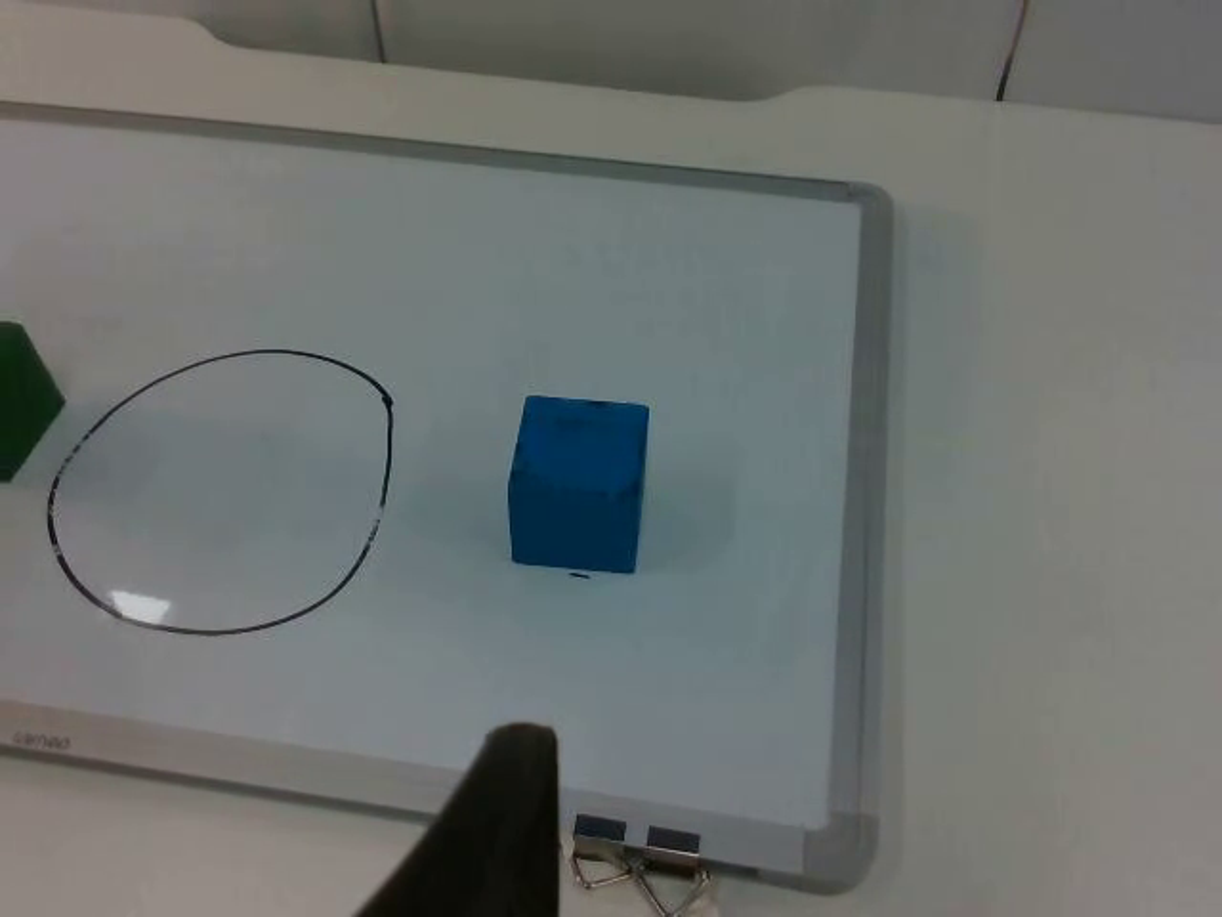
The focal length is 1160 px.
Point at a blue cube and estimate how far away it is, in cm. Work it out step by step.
Position in the image: (577, 480)
Opposite edges: (569, 568), (583, 399)
Span in the image = √((583 − 569)² + (568 − 399)²) = 170 px
Physical span ≈ 6.8 cm
Depth = focal length × physical span / span in the image = 1160 × 6.8 / 170 = 46.4 cm
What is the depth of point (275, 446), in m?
0.512
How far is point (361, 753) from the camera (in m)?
0.417
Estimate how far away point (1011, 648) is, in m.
0.449
